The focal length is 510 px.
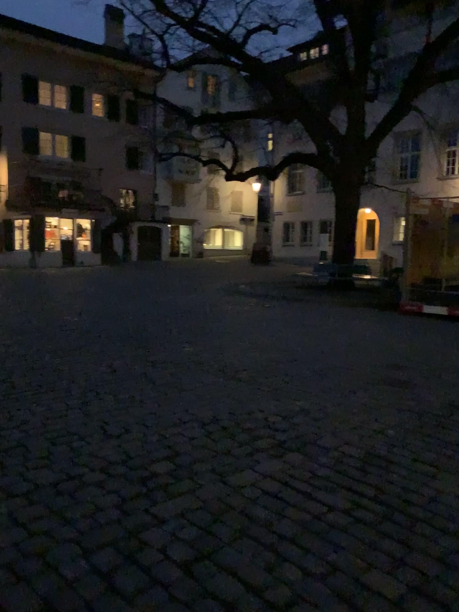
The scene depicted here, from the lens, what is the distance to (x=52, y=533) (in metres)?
2.33

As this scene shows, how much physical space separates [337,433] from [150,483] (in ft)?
4.79

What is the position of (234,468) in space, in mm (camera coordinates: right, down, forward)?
(34, 1012, 3027)

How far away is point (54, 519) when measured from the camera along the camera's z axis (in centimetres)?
244

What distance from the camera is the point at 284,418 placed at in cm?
389

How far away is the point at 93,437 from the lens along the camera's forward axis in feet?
11.2

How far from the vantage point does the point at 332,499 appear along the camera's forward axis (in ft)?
8.84

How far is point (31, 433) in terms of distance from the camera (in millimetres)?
3453

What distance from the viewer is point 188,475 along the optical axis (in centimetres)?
292

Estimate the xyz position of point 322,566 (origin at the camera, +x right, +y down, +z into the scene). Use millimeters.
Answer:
(397, 1127, 2135)

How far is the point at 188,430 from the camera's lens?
3.61 meters

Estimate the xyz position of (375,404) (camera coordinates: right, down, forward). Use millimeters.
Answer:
(1244, 888, 4293)

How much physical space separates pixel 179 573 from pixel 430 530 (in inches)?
48.5

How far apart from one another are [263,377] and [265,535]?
104 inches

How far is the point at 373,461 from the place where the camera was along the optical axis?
318 cm
